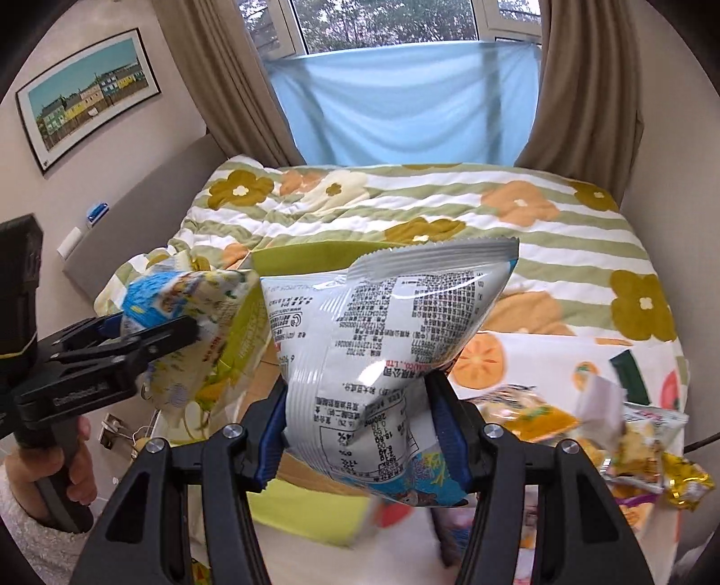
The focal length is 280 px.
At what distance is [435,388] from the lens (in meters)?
0.097

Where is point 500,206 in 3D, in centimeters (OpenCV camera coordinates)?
(43.3, -30.9, 73.1)

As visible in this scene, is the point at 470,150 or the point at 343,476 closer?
the point at 343,476

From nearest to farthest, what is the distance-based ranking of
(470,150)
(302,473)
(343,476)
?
(343,476)
(302,473)
(470,150)

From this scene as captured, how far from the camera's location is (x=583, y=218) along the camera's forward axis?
2.050 ft

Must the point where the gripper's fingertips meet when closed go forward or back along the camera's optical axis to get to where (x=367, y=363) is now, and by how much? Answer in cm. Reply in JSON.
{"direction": "back", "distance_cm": 4.2}

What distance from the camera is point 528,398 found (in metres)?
0.201

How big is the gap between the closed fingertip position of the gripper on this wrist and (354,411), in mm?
49

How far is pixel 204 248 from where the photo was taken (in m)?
0.826

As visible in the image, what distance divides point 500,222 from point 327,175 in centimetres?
67.2

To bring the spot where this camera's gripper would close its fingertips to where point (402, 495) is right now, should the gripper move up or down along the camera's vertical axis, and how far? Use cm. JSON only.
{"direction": "down", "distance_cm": 3.8}

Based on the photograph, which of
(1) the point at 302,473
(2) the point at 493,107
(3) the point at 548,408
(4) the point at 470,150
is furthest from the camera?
(4) the point at 470,150

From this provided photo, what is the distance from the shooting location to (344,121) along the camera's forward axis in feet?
3.696

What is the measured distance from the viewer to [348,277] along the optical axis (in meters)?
0.112

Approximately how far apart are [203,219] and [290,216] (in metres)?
0.350

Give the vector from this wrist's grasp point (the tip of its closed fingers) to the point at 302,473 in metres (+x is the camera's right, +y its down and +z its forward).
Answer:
(-0.063, 0.143, 0.125)

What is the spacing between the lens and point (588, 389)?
8.84 inches

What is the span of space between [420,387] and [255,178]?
120.4 cm

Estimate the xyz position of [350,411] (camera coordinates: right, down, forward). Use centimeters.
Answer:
(-0.3, 3.2, 8.1)

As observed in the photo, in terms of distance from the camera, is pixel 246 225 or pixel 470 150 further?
pixel 470 150

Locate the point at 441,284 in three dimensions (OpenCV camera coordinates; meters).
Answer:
(0.029, -0.008, 0.096)

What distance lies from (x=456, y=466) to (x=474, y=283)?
6.3cm

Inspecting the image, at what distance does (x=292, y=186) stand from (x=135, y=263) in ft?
2.249

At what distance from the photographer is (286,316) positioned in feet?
0.351

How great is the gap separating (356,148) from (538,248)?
1.016 m

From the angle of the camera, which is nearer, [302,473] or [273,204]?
[302,473]

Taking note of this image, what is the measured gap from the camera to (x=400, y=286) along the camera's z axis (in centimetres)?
9.9
